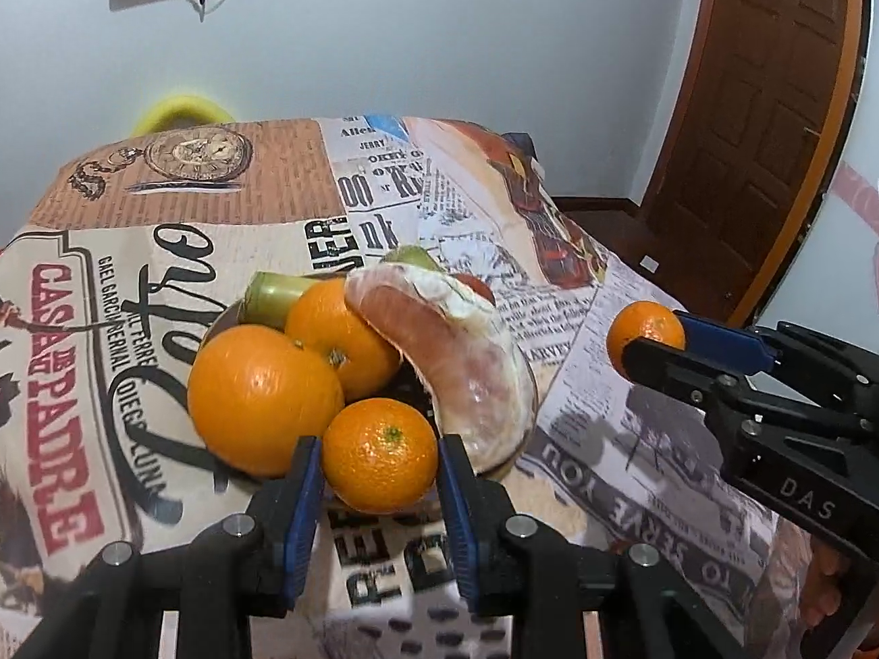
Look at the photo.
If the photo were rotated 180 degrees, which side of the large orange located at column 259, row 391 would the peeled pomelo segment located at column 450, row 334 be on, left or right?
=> left
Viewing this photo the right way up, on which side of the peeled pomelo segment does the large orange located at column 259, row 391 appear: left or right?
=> left
